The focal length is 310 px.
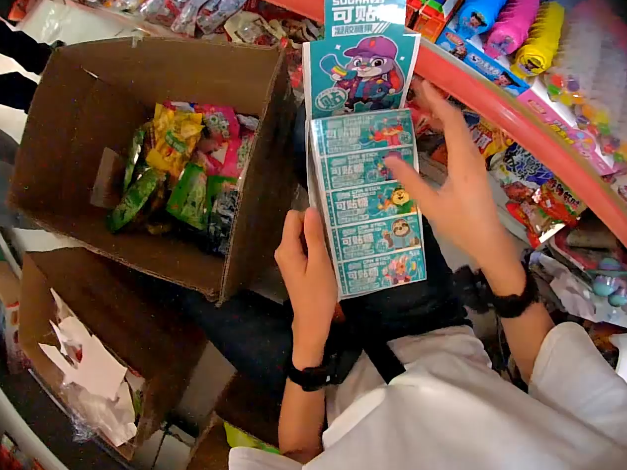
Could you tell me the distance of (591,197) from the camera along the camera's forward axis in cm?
36.4

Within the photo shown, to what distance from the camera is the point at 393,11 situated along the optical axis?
198mm

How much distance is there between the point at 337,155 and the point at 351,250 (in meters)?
0.108

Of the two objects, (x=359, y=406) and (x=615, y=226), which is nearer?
(x=359, y=406)

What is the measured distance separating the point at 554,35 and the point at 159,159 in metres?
0.873

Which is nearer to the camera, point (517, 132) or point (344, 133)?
point (344, 133)

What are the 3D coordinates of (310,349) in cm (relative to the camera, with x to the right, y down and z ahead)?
(-0.6, 12.3, 31.6)

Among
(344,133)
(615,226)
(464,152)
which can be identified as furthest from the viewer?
(615,226)

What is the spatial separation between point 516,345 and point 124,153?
0.989 m

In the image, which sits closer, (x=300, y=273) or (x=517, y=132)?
(x=300, y=273)

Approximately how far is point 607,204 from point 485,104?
0.989 feet

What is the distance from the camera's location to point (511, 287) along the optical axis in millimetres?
253

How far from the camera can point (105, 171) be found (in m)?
0.705

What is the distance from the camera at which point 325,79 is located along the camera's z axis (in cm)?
25.2

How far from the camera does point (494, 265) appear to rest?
248 millimetres

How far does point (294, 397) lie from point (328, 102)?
1.092 feet

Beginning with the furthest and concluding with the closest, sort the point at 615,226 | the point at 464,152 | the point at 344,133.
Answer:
the point at 615,226, the point at 344,133, the point at 464,152

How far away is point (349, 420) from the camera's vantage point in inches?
12.51

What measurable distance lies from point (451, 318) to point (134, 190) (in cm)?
80.2

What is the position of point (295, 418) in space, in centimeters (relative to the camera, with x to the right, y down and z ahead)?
(-3.0, 23.1, 33.4)

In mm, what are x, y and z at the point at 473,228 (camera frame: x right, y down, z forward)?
(137, -4, 238)

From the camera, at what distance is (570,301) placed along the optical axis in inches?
30.73

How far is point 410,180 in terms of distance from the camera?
24.8 cm
